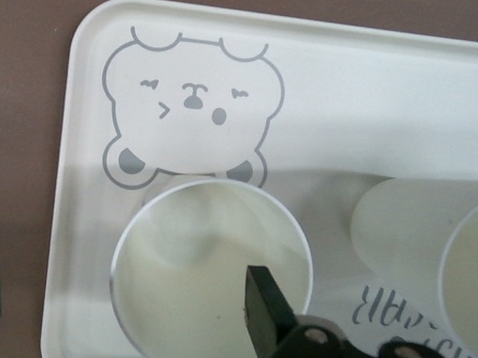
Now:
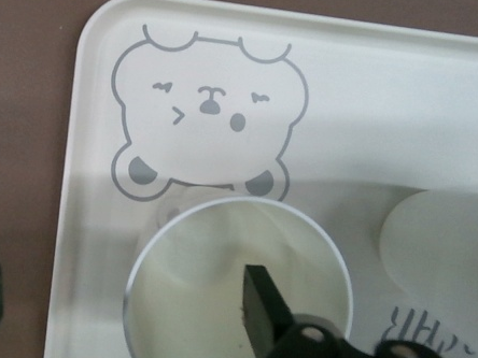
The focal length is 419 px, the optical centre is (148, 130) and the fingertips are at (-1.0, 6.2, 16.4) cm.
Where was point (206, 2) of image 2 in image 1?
[189, 6]
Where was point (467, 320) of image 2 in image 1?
[431, 299]
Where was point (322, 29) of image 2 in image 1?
[297, 30]
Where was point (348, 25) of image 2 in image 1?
[321, 26]
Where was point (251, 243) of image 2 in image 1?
[231, 228]
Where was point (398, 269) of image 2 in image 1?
[368, 252]
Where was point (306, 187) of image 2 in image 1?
[283, 175]
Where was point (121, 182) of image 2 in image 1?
[111, 172]
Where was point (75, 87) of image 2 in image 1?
[69, 85]
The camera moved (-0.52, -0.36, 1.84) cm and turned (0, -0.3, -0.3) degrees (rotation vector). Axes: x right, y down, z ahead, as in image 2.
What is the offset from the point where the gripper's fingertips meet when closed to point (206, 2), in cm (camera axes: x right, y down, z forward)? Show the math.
In image 1: (189, 6)
Lens distortion: small
Without the rotation = (189, 6) rotated by (0, 0.3, 0.3) degrees = (192, 6)
Disparity in x = 192 - 206 = -14 px
Pixels from centre = 192 - 148 = 44 px
Depth = (focal length * move right - pixels from centre * move ahead) / disparity = (419 * (-0.52) - 44 * 1.84) / (-14) = (-217.88 - 80.96) / (-14) = -298.84 / (-14) = 21.3 cm
Right of the camera = (x - centre x) * depth / focal length = (206 - 148) * 21.3 / 419 = 2.9 cm
Down from the camera = (y - centre y) * depth / focal length = (2 - 130) * 21.3 / 419 = -6.5 cm
From the fingertips = (right, down, depth) - fingertips = (2.9, -6.5, 21.3) - (-1.0, 6.2, 16.4) = (3.9, -12.7, 4.9) cm
Would the fingertips close on that exact spot? no
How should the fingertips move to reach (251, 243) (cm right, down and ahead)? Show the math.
In image 1: (231, 228)
Lens distortion: small
Without the rotation = (231, 228) rotated by (0, 0.3, 0.3) degrees = (233, 229)
Disparity in x = 233 - 251 = -18 px
Pixels from centre = 233 - 148 = 85 px
Depth = (focal length * move right - pixels from centre * move ahead) / disparity = (419 * (-0.52) - 85 * 1.84) / (-18) = (-217.88 - 156.4) / (-18) = -374.28 / (-18) = 20.8 cm
Right of the camera = (x - centre x) * depth / focal length = (251 - 148) * 20.8 / 419 = 5.1 cm
Down from the camera = (y - centre y) * depth / focal length = (243 - 130) * 20.8 / 419 = 5.6 cm
From the fingertips = (right, down, depth) - fingertips = (5.1, 5.6, 20.8) - (-1.0, 6.2, 16.4) = (6.1, -0.6, 4.4) cm
Would the fingertips close on that exact spot? no
